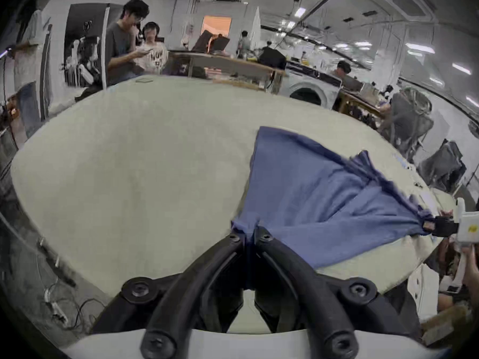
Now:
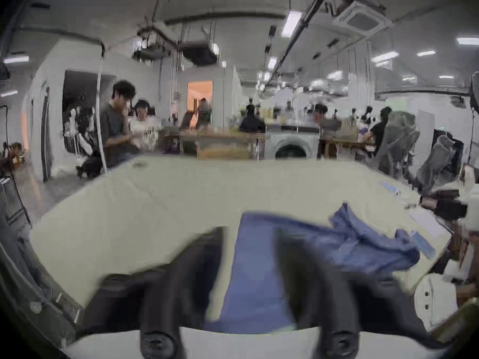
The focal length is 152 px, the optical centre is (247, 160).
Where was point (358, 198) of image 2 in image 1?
[374, 154]
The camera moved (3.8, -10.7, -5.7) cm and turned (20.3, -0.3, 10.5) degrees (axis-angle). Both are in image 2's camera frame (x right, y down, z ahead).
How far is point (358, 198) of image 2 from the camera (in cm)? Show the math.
Same point in image 1: (374, 154)
Lens distortion: too large to triangulate
Depth by eye ~ 49.8 cm
